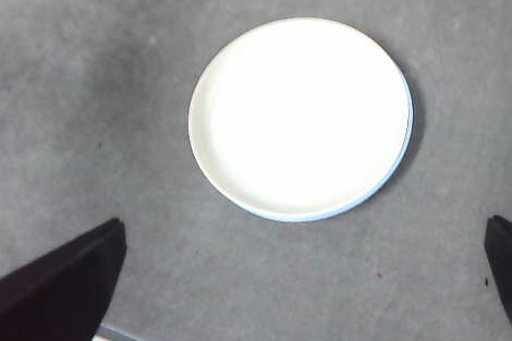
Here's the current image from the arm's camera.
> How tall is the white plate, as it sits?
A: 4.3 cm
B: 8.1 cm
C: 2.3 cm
C: 2.3 cm
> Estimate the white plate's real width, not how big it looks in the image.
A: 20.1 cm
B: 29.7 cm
A: 20.1 cm
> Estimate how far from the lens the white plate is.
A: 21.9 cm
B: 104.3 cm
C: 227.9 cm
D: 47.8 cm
D: 47.8 cm
